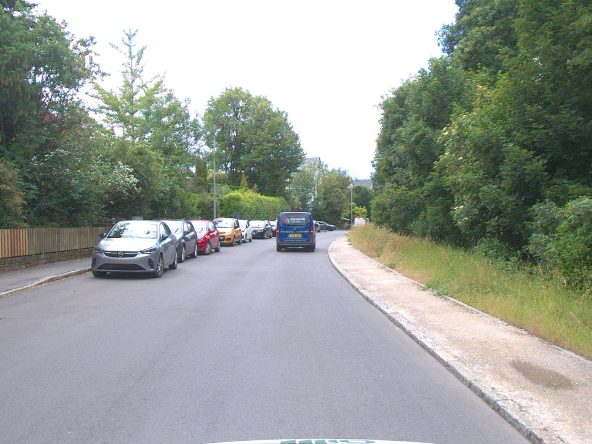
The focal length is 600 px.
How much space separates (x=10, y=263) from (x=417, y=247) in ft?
40.6

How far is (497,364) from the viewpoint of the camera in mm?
6337

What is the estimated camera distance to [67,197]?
19876mm

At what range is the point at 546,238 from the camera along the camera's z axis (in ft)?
42.4

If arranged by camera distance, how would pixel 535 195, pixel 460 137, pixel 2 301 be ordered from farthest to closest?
pixel 460 137 > pixel 535 195 > pixel 2 301

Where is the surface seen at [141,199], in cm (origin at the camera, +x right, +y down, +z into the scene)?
(-735, -103, 2840)

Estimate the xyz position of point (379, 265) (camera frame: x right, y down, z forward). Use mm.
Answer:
(2599, 1295, 18515)

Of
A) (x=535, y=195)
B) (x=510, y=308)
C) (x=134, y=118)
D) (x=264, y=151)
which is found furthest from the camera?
(x=264, y=151)

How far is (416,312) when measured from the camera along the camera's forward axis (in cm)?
978

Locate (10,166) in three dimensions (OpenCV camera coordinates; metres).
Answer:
(-7.64, -1.43, 16.00)

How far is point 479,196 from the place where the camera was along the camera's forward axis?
58.5 ft

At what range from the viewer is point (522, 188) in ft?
52.8

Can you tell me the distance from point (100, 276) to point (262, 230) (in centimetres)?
2990

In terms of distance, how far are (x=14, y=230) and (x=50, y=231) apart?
237 centimetres

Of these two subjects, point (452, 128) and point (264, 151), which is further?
point (264, 151)

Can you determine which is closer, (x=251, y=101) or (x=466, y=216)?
(x=466, y=216)

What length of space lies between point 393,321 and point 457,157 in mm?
11324

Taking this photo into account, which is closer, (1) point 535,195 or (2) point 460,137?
(1) point 535,195

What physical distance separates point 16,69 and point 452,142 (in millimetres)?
13686

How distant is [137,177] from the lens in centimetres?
2774

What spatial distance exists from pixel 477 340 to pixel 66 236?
50.7ft

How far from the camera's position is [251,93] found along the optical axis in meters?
76.3

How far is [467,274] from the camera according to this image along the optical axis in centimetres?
1176
